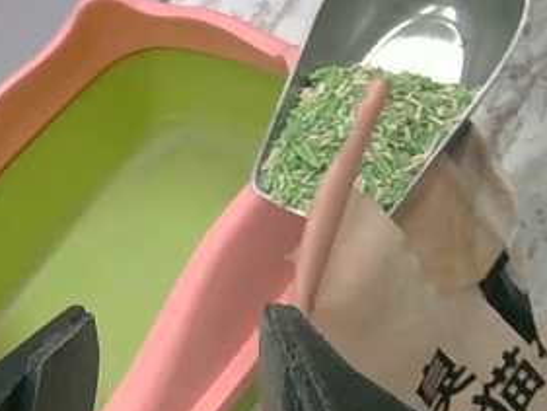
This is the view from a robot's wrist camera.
Q1. Using depth, how far is the basin at <94, 191> from point <355, 359>?
A1. 447 millimeters

Q2. Which is further off, point <273, 238> or the basin at <94, 191>?
A2. The basin at <94, 191>

Q3. Which one is less deep in the scene, point <300, 14> or point <287, 330>?
A3. Point <287, 330>

